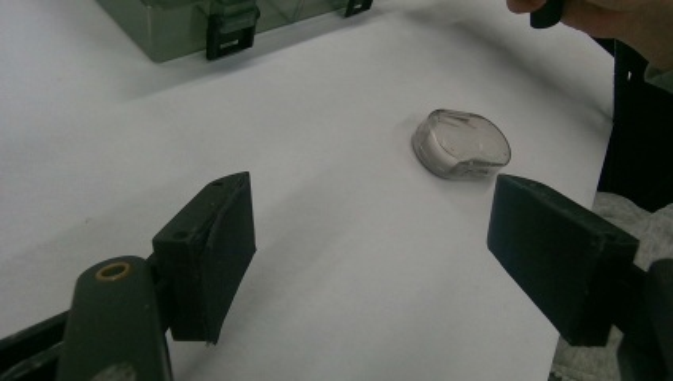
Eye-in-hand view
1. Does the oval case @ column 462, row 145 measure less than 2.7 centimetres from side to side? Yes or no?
no
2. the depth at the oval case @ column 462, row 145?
I'd say 20.0 centimetres.
